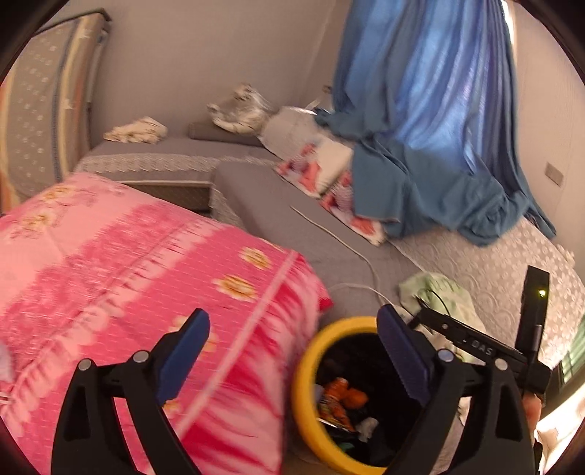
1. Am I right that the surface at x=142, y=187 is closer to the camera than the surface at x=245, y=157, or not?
yes
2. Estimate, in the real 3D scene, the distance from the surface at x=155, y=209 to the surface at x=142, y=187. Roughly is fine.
around 40 inches
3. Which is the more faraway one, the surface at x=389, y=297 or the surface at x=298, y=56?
the surface at x=298, y=56
